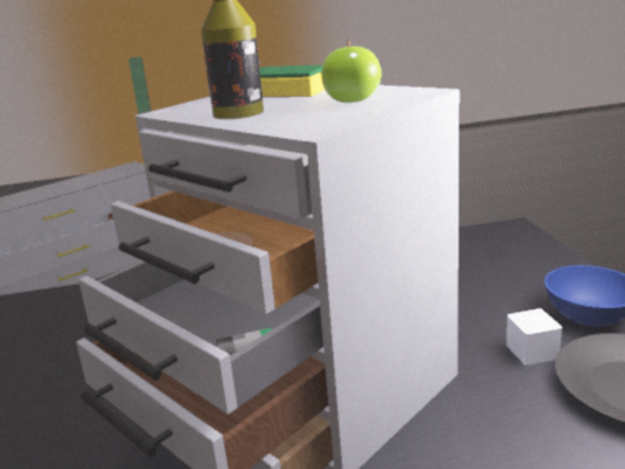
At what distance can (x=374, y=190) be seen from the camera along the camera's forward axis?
0.649 metres

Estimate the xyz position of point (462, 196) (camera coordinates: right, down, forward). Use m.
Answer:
(0.491, -0.128, 1.993)

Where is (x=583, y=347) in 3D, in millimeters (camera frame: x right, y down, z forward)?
(394, 164, 913)

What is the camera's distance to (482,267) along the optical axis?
1.200 m

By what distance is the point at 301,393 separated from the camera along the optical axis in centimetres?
66.8

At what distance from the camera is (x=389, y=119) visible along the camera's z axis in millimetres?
642

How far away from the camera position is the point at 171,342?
2.020 feet

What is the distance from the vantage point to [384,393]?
75.7cm

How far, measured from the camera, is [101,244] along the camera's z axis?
2453mm

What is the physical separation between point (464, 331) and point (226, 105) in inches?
21.99

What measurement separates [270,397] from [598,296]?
625 millimetres

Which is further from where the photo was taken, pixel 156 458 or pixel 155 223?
pixel 156 458

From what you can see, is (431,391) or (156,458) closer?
(156,458)

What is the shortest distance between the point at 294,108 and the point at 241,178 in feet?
0.463

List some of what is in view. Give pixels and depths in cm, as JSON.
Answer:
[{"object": "bowl", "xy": [594, 293], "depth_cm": 105.0}, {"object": "block", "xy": [534, 337], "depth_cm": 89.4}, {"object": "sponge", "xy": [291, 81], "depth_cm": 78.0}]

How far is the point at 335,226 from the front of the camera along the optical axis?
2.010 ft

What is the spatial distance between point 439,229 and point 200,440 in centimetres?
38.7
